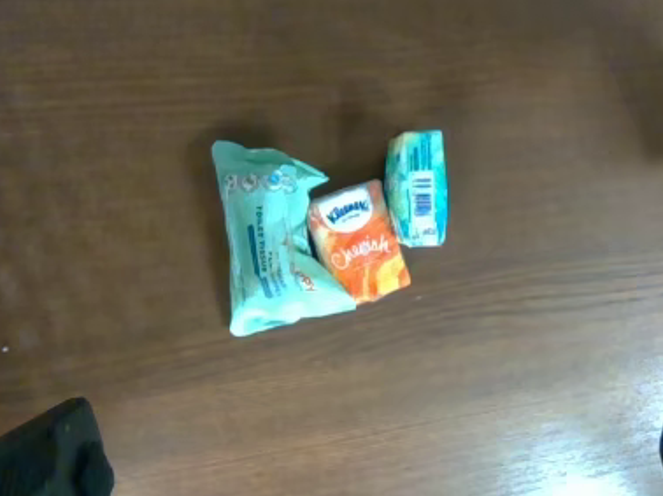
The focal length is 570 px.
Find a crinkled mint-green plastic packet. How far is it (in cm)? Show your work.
Location: (285, 288)
Endpoints: (255, 149), (293, 320)
Apparent size = sqrt((293 - 255)^2 + (320 - 149)^2) = 175 px
Real size: about 11.2 cm
Distance = focal length * real size / apparent size = 570 * 11.2 / 175 = 36.5 cm
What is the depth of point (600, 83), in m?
0.443
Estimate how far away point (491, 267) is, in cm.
42.9
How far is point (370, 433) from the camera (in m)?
0.413
